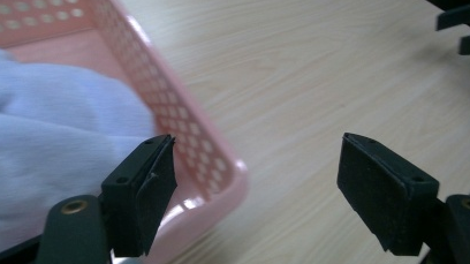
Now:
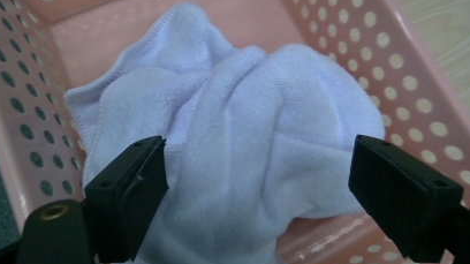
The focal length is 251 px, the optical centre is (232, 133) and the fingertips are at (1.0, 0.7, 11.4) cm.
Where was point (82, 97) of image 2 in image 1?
out of view
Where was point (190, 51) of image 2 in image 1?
out of view
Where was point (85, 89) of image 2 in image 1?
out of view
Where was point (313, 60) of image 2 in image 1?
[80, 73]
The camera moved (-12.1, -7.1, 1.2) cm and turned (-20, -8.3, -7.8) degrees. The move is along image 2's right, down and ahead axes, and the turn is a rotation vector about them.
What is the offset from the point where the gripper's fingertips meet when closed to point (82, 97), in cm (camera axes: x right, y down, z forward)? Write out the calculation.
Match in image 1: out of view, so can't triangulate
Depth by eye ≈ 17.4 cm
Right of the camera = (x - centre x) · depth / focal length = (82 - 232) · 17.4 / 251 = -10.4 cm
Down from the camera = (y - centre y) · depth / focal length = (97 - 133) · 17.4 / 251 = -2.5 cm
From the fingertips = (right, down, depth) - fingertips = (-10.4, -2.5, 17.4) - (1.0, 0.7, 11.4) = (-11.4, -3.2, 6.0) cm
Is that point where the fingertips would close? no
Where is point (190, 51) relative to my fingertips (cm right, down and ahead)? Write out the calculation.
Match in image 1: out of view, so can't triangulate
Depth by eye ≈ 17.0 cm
Right of the camera = (x - centre x) · depth / focal length = (190 - 232) · 17.0 / 251 = -2.8 cm
Down from the camera = (y - centre y) · depth / focal length = (51 - 133) · 17.0 / 251 = -5.6 cm
From the fingertips = (right, down, depth) - fingertips = (-2.8, -5.6, 17.0) - (1.0, 0.7, 11.4) = (-3.8, -6.3, 5.6) cm
Is that point where the fingertips would close? no
